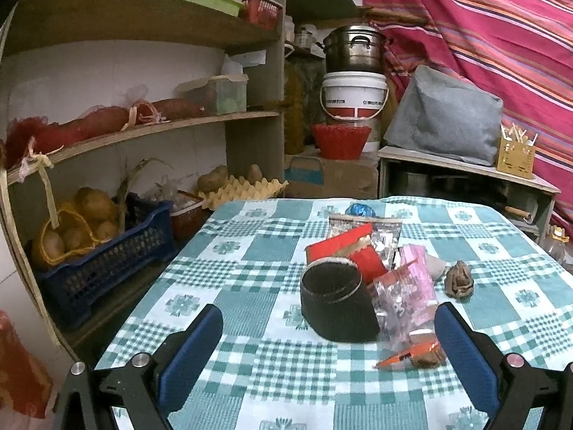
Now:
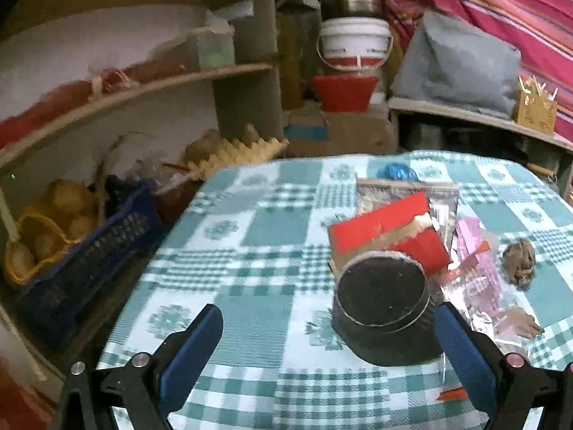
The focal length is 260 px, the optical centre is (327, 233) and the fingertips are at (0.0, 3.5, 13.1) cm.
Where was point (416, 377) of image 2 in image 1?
[359, 351]
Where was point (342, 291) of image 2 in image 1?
[305, 278]
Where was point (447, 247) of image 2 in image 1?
[388, 262]
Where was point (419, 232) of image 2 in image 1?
[362, 248]
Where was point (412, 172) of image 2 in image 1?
[370, 210]
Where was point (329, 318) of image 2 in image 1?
[300, 309]
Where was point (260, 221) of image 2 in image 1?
[258, 244]
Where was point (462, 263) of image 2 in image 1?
[393, 272]
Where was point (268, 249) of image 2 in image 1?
[262, 263]
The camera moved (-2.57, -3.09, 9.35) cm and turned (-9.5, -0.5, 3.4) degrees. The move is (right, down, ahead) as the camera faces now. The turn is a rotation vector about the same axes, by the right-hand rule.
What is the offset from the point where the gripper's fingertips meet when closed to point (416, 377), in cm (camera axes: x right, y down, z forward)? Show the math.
Match in image 1: (359, 351)
Lens distortion: too large to triangulate
Estimated depth ~ 16.0 cm
Right of the camera ~ 6.5 cm
Down from the camera ~ 10.4 cm
From the fingertips = (right, down, depth) - fingertips = (6.5, 10.4, 16.0) - (0.0, 3.5, 13.1) = (6.5, 6.9, 2.9) cm
Is that point where the fingertips would close? no
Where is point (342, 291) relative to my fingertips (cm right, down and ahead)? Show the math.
Match in image 1: (305, 278)
Lens distortion: small
Corrected for the turn = (305, 278) rotated by (9.5, 0.5, -3.4) degrees = (309, 236)
Parallax in y = 236 - 291 = -55 px
Pixels from centre = 236 - 233 = 3 px
Depth = (focal length * move down - pixels from centre * move ahead) / parallax = (260 * (-3.09) - 3 * 9.35) / (-55) = (-803.4 - 28.05) / (-55) = -831.45 / (-55) = 15.1 cm
Right of the camera = (x - centre x) * depth / focal length = (342 - 327) * 15.1 / 260 = 0.9 cm
Down from the camera = (y - centre y) * depth / focal length = (291 - 233) * 15.1 / 260 = 3.4 cm
From the fingertips = (right, down, depth) - fingertips = (0.9, 3.4, 15.1) - (0.0, 3.5, 13.1) = (0.9, -0.1, 2.0) cm
Is that point where the fingertips would close? no
